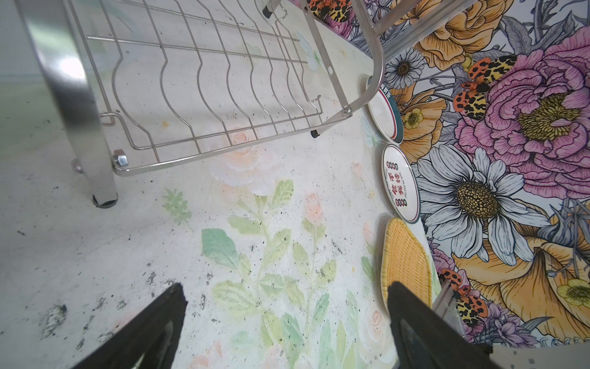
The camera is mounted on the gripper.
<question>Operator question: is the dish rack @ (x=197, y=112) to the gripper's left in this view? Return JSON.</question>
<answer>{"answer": true}</answer>
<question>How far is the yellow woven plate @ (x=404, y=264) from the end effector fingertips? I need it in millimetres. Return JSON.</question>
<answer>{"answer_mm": 449}</answer>
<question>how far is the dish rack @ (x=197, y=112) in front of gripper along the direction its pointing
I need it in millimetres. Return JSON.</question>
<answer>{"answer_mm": 192}</answer>
